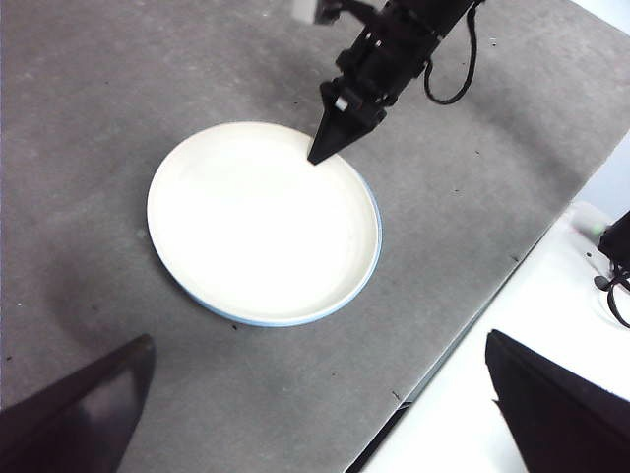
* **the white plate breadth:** 9 in.
